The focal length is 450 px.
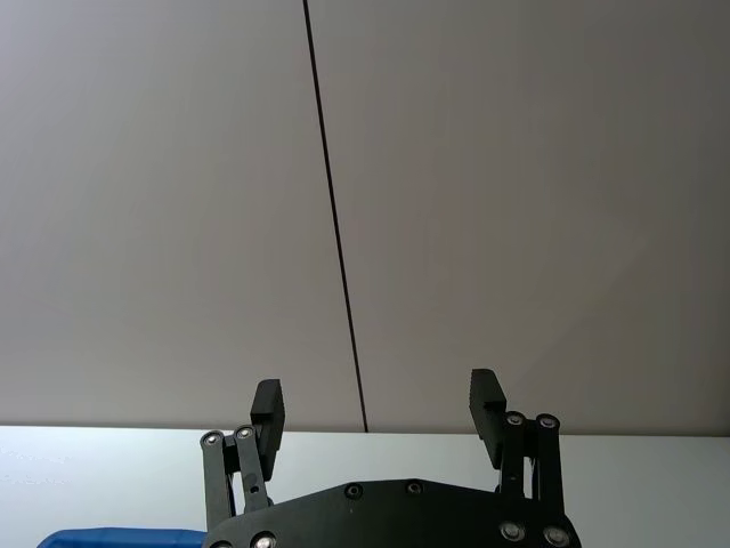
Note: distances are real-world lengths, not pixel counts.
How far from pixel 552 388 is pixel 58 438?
2.235ft

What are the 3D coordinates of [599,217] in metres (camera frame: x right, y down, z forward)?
(0.237, -0.057, 0.447)

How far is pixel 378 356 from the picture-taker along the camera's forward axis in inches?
21.76

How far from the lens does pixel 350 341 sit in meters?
0.553

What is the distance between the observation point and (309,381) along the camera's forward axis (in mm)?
585

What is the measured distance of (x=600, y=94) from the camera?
408 millimetres

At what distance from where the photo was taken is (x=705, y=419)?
50.0 cm

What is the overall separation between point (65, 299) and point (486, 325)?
0.558 m

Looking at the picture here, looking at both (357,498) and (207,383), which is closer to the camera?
(357,498)

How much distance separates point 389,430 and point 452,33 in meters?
0.466

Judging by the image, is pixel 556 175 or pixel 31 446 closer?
pixel 556 175

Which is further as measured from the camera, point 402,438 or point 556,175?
point 402,438

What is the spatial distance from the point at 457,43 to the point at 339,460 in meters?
0.472

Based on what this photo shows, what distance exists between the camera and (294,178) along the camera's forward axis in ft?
1.621

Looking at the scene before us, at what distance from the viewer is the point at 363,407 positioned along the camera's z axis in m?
0.584

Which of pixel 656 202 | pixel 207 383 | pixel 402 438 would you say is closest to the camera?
pixel 656 202

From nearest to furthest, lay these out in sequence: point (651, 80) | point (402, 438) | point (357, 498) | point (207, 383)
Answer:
point (357, 498), point (651, 80), point (402, 438), point (207, 383)

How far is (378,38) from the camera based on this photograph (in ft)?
1.406

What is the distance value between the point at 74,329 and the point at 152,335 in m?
0.122

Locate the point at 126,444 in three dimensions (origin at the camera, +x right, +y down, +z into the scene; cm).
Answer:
(-32.7, 23.5, 61.6)

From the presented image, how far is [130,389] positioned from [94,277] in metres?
0.174

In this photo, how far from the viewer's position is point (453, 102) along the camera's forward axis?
1.429 ft

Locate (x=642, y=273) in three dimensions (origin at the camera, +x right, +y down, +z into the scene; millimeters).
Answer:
(288, -1, 458)
